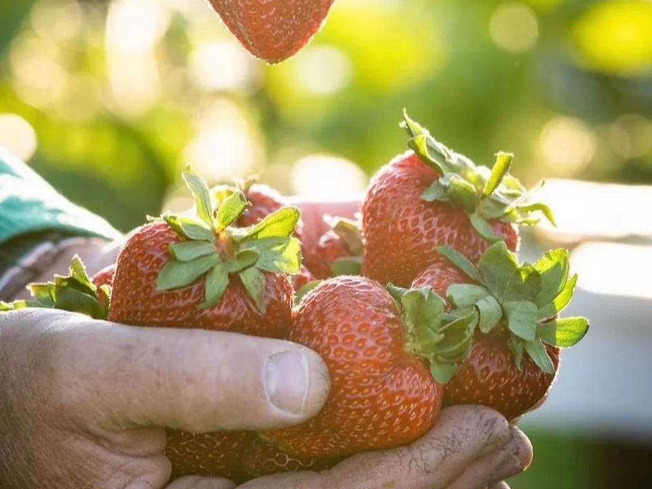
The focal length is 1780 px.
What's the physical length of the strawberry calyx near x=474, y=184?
I'd put the strawberry calyx near x=474, y=184 at 1.9in.

